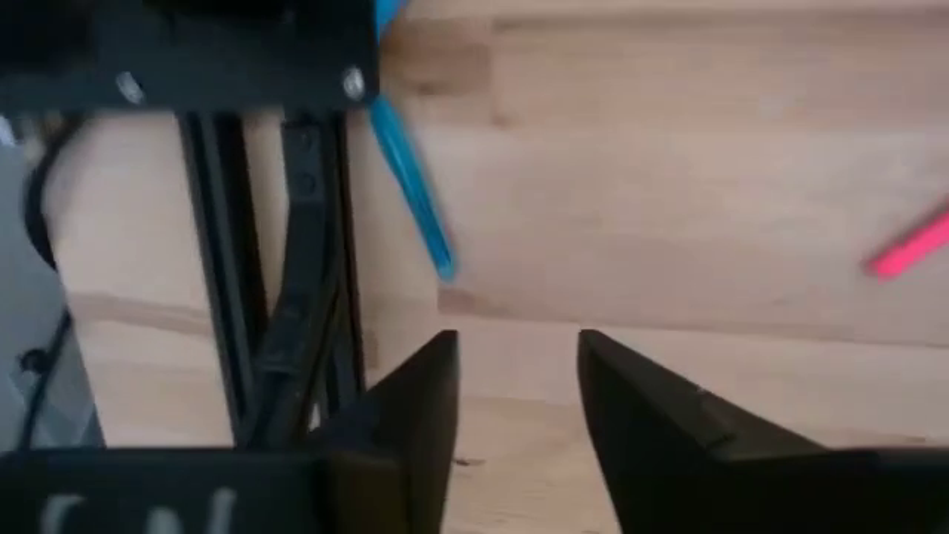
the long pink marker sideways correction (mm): 180 to the right
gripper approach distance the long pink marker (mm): 98
